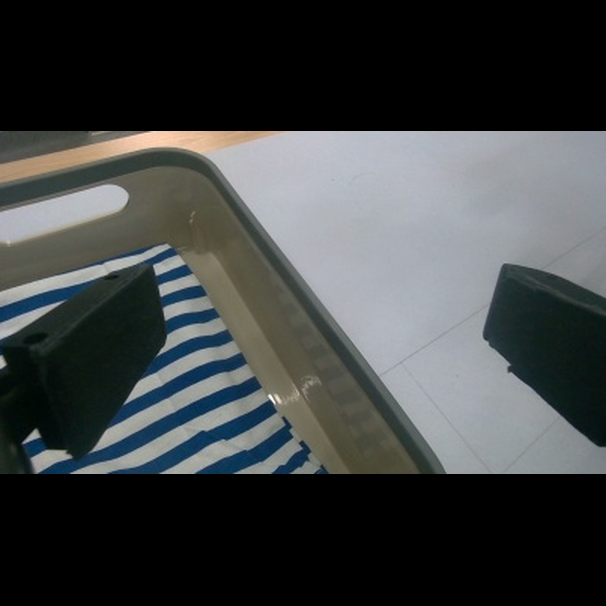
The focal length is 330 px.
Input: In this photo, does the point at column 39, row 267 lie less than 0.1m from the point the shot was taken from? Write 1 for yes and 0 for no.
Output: 0
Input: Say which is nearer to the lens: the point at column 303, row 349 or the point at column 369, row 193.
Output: point at column 303, row 349
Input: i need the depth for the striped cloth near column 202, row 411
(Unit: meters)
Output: 0.18
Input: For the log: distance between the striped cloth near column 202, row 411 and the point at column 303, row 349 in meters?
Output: 0.07
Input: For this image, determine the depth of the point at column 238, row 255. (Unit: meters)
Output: 0.22
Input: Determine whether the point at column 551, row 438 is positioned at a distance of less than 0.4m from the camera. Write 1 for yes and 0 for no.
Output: 1
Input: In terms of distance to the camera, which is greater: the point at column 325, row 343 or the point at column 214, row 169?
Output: point at column 214, row 169
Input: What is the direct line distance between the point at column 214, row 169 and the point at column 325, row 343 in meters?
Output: 0.13
